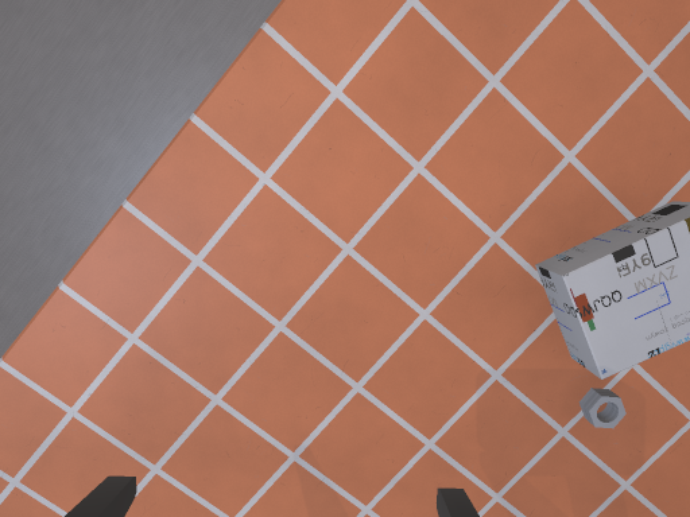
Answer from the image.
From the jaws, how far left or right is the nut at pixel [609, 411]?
17 centimetres to the right
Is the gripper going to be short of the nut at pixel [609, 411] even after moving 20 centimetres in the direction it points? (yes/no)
no
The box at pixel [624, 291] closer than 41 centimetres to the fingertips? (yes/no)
yes
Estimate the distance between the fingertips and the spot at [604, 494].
about 25 centimetres
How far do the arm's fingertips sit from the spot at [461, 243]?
about 16 centimetres
